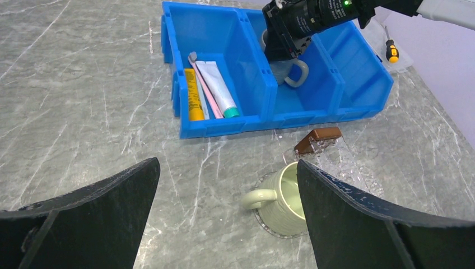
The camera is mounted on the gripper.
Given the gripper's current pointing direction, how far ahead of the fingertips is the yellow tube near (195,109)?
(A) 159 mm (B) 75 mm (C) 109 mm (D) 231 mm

D

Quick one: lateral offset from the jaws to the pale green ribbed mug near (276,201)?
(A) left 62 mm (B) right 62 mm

B

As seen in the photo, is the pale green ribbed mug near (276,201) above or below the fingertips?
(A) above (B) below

B

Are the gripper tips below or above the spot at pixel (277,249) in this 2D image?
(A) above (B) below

A

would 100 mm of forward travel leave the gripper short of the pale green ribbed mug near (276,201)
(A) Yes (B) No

B

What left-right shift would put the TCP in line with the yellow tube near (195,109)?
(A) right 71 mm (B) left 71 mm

B

